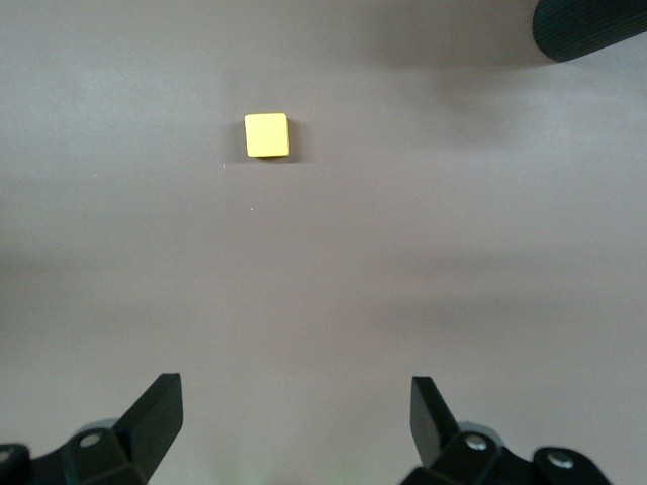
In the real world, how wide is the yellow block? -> 5.2 cm
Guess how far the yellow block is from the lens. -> 46.9 cm
